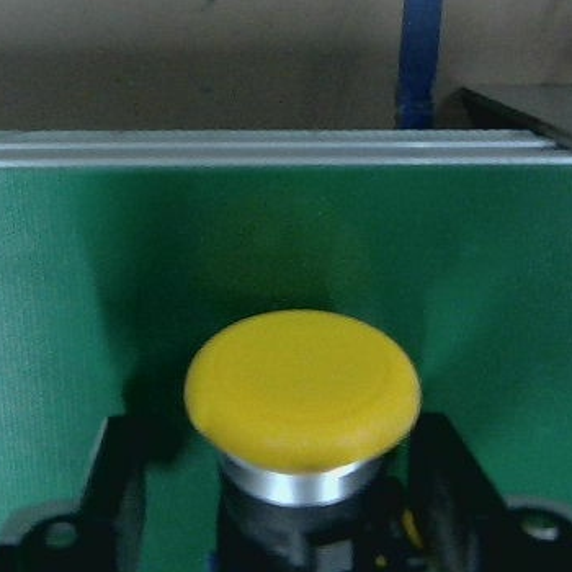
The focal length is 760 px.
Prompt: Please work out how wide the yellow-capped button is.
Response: Probably around 40 mm.

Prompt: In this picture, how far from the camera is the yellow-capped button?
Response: 126 mm.

